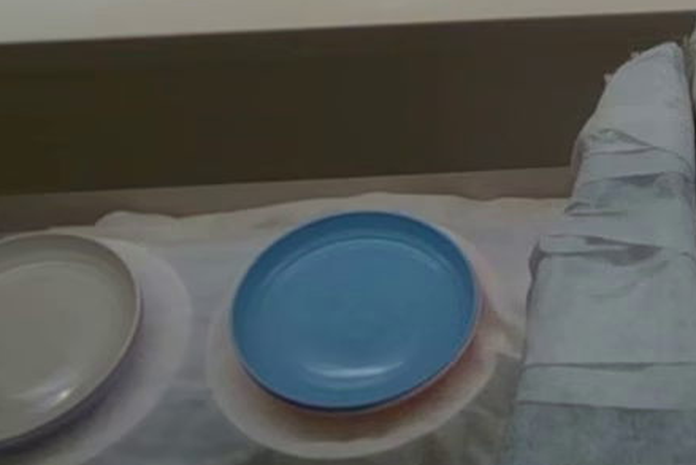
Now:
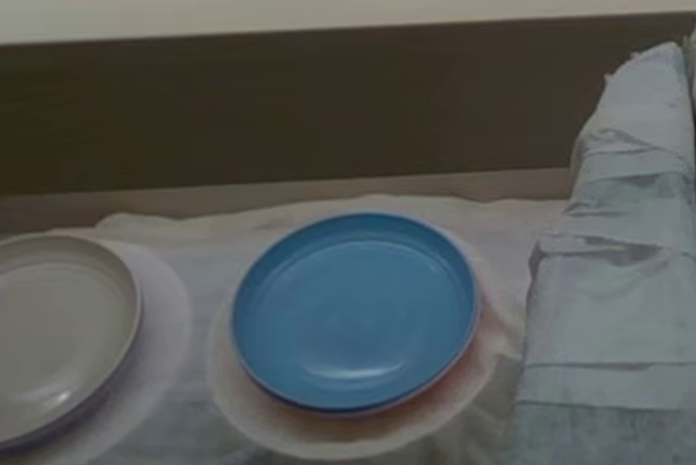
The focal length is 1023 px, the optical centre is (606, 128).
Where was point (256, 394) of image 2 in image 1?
[255, 393]
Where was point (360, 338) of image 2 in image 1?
[360, 337]
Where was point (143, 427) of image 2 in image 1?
[142, 426]
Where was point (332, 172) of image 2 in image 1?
[332, 171]
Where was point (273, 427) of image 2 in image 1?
[273, 426]
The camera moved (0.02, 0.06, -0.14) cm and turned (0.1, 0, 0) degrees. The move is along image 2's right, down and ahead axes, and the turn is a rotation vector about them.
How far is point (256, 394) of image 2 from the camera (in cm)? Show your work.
Same point in image 1: (255, 393)
Lens distortion: small
With the camera's turn undone = (255, 393) rotated by (-0.1, 0, 0) degrees = (255, 395)
Parallax in x = 255 - 256 = -1 px, too small to triangulate
Depth by eye: about 78.9 cm
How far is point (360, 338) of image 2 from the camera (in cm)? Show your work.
Same point in image 1: (360, 337)
Lens distortion: small
With the camera's turn undone = (360, 337) rotated by (-0.1, 0, 0) degrees = (360, 339)
Parallax in y = 339 - 338 = 1 px, too small to triangulate
Depth by eye: about 83.0 cm
